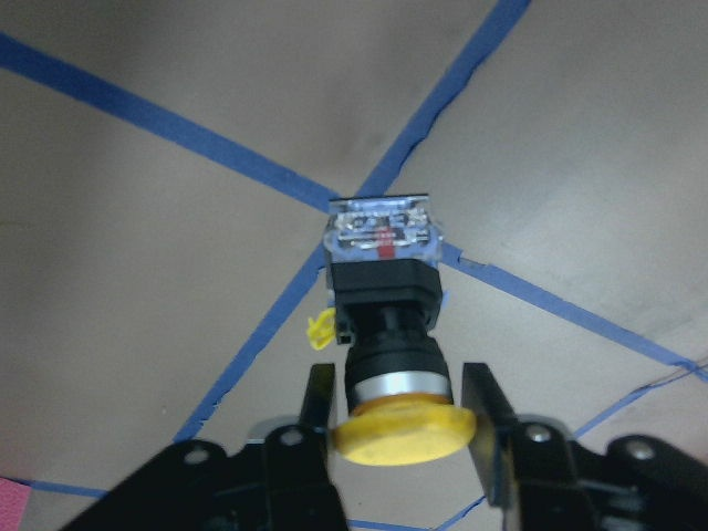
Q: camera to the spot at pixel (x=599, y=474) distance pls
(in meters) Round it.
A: 0.10
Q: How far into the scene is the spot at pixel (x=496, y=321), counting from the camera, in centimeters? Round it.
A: 26
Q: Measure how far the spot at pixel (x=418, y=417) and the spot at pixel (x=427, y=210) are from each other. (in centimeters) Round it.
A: 7
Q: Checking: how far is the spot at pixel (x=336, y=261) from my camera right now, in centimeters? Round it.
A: 15
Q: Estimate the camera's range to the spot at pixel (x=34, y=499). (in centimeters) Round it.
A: 30
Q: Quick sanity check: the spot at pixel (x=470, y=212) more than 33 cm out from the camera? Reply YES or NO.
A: NO
